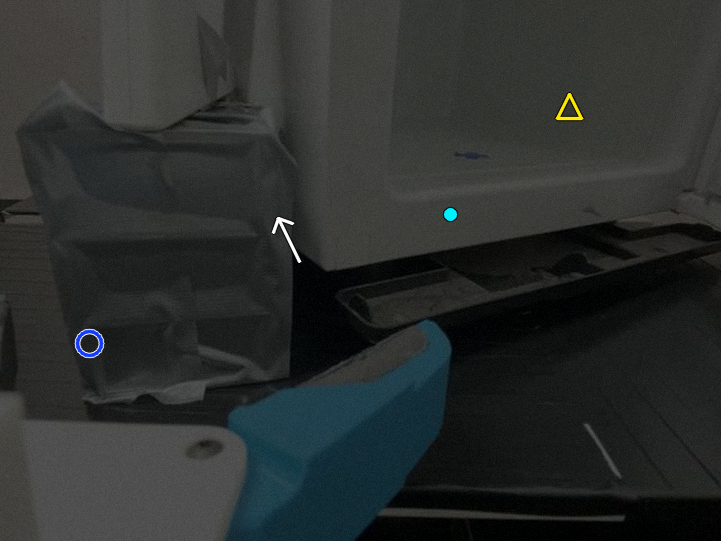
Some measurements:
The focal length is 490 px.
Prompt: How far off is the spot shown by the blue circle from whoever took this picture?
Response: around 20.2 centimeters

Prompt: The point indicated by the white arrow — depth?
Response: around 20.5 centimeters

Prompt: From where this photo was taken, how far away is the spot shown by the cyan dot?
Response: around 27.5 centimeters

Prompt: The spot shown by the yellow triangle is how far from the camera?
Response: around 45.2 centimeters

